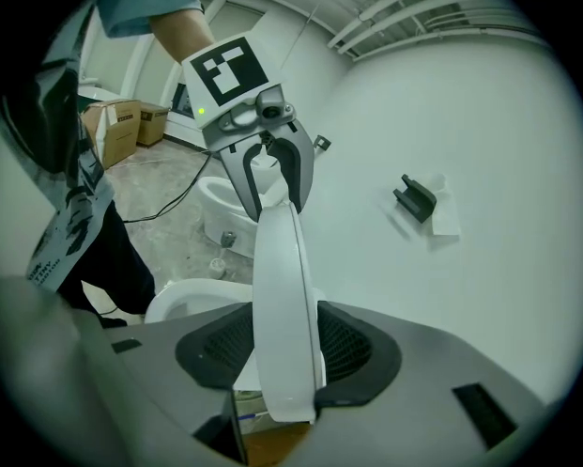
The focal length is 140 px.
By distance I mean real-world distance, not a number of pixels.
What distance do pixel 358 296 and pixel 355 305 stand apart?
45 millimetres

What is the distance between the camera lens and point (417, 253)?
0.433 metres

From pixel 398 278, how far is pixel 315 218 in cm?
69.4

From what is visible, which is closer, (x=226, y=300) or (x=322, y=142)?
(x=226, y=300)

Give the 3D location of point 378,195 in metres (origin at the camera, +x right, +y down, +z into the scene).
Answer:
(0.447, -0.192, 0.653)

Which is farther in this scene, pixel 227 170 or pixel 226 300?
pixel 226 300

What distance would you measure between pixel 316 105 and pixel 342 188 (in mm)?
1800

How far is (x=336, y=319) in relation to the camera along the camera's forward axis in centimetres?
8.0

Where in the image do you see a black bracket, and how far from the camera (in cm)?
(419, 196), 46.5 cm

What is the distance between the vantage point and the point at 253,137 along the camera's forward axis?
0.440 feet

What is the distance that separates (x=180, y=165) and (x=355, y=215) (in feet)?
6.532

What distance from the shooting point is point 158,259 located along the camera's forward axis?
0.697 metres

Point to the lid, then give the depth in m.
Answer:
(282, 294), 0.094 m

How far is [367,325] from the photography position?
6.4cm

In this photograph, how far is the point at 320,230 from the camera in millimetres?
969

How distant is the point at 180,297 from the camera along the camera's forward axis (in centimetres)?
36.0

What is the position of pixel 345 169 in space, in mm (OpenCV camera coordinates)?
(387, -452, 926)

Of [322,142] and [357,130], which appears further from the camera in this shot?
[322,142]

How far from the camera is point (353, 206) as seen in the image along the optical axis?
2.564 ft
